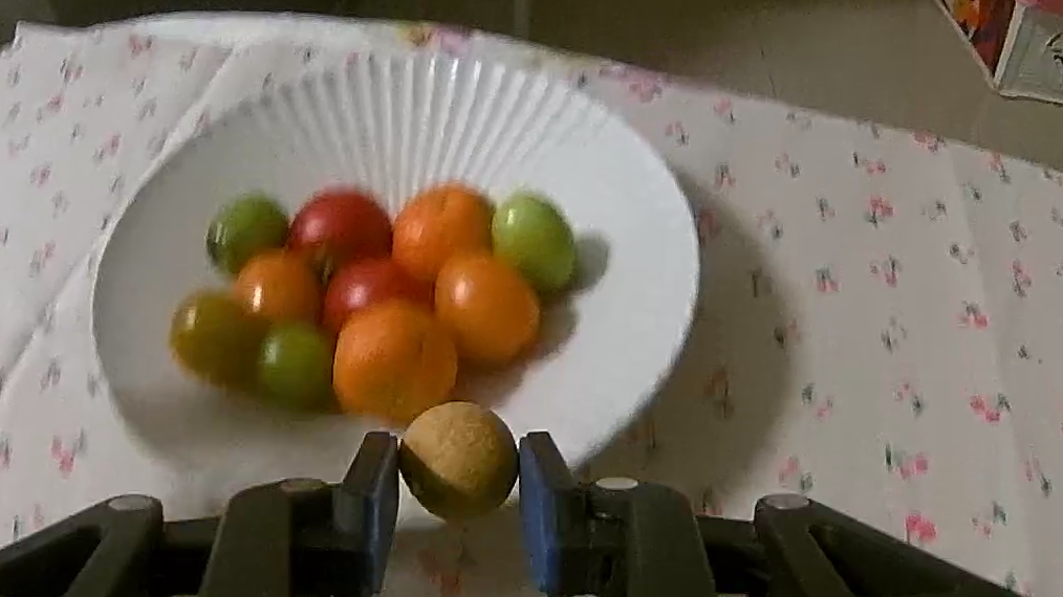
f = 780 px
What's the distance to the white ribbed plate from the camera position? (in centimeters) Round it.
33
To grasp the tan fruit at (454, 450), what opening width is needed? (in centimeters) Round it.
2
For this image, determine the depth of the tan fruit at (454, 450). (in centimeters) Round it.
13
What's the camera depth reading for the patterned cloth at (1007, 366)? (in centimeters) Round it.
25
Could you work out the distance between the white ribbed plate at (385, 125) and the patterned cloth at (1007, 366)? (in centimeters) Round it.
28
